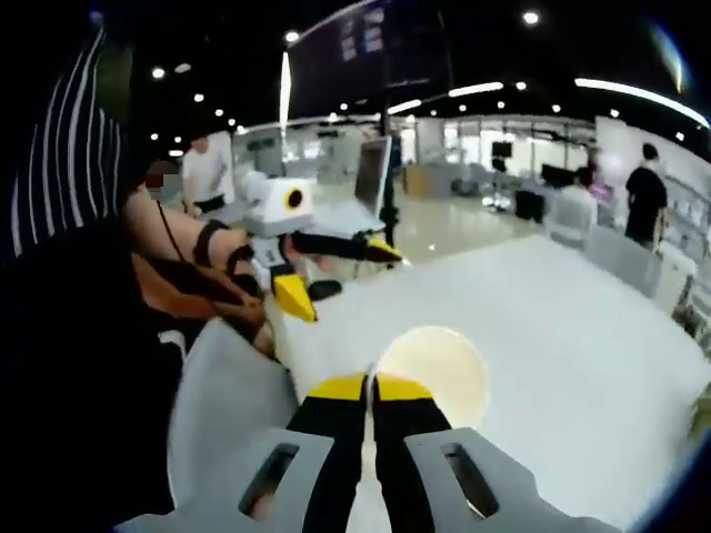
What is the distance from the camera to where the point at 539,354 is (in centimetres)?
36.5

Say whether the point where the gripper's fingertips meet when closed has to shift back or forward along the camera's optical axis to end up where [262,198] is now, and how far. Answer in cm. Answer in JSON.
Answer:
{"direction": "forward", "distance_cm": 10.7}

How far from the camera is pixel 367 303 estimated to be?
1.855 ft

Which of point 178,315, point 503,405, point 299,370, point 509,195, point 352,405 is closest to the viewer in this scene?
point 352,405

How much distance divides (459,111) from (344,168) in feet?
10.83

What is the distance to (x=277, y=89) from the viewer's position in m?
3.36

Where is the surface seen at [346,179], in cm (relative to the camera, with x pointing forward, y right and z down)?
(578.5, -54.5, -237.9)

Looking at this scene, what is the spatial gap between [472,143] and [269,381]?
5945mm

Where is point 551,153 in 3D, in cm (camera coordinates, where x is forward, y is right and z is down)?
(354.5, 409.7, -260.9)

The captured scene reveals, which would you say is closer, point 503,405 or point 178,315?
point 503,405

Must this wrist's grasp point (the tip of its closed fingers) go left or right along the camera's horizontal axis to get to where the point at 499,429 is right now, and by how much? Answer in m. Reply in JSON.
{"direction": "right", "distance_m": 0.189}

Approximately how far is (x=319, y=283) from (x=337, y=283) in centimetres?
4.7

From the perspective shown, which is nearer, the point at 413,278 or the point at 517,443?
the point at 517,443

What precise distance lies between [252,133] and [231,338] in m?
6.49

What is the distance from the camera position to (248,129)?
4.76 metres

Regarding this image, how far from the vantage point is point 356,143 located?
547.8cm

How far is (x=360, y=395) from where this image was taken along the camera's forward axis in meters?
0.09

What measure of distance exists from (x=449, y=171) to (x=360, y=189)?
487.5cm

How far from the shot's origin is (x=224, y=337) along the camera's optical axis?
11.56 inches

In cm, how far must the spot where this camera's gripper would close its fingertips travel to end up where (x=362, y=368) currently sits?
29.3

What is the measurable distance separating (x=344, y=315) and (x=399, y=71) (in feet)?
1.94

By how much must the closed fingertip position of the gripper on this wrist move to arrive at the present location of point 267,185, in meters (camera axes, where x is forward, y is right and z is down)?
(0.104, -0.121, -0.149)

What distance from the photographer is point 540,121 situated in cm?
338.8

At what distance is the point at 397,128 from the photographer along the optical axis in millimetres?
5163

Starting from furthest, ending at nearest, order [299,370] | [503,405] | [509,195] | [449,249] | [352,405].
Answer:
[509,195], [449,249], [299,370], [503,405], [352,405]

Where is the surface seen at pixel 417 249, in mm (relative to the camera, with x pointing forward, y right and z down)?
(2842, 613, -266)
